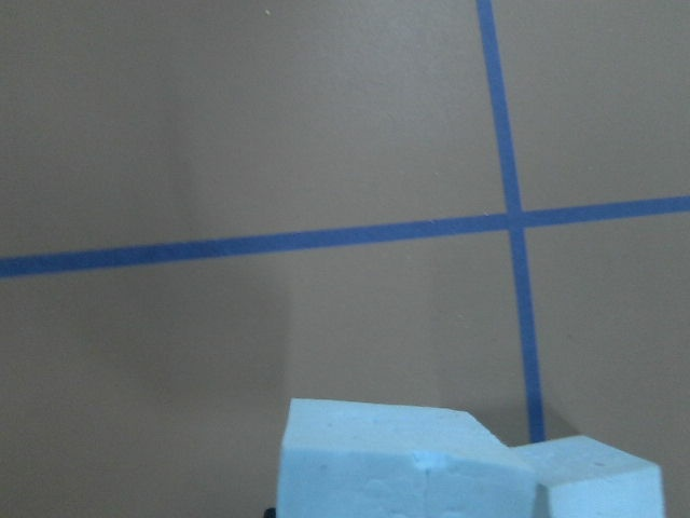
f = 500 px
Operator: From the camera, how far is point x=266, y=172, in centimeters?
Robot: It's about 26.8 cm away.
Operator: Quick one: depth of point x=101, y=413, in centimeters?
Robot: Around 24.6 cm.
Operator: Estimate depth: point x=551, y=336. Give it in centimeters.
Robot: The depth is 29.3 cm.
